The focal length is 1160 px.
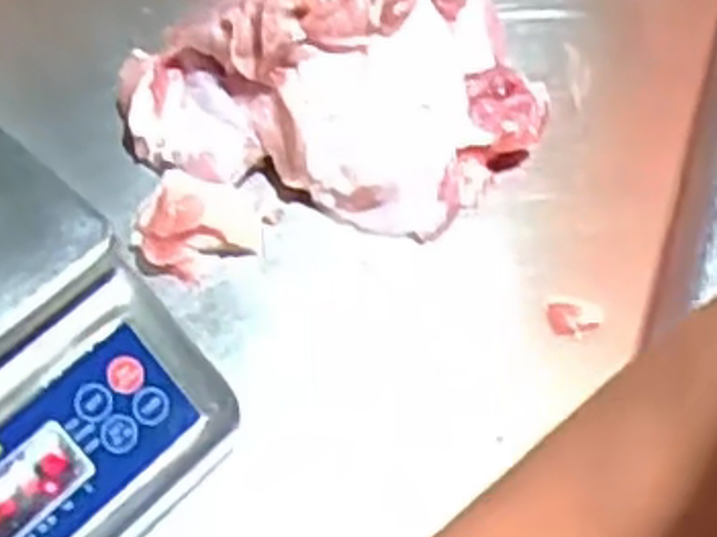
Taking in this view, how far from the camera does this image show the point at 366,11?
640 millimetres

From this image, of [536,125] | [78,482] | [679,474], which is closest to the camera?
[679,474]

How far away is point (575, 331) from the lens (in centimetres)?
63.0

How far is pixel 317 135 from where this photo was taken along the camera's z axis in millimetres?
658

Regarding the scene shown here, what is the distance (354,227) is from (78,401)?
0.200m

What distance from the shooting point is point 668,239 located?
684 millimetres

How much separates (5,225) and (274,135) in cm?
18.3

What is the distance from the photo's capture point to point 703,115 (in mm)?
738

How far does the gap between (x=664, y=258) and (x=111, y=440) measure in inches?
13.07

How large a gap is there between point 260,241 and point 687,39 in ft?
1.055

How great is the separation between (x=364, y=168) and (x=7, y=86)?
24.0 cm

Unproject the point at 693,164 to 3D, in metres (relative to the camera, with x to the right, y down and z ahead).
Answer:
(0.209, -0.065, 0.720)

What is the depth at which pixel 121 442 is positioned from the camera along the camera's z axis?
54.1cm

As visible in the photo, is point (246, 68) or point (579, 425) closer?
point (579, 425)

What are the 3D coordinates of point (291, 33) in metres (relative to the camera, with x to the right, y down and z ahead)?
(-0.037, -0.131, 0.644)

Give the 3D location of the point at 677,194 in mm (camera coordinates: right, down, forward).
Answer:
(194, -45, 702)

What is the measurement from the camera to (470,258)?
65.6 cm

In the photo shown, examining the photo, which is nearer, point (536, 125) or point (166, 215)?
point (166, 215)

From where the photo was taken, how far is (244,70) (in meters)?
0.660

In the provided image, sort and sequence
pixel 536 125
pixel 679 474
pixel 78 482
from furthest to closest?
1. pixel 536 125
2. pixel 78 482
3. pixel 679 474

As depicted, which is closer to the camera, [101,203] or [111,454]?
[111,454]

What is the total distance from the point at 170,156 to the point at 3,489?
0.227 meters

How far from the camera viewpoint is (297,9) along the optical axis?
64.4 centimetres
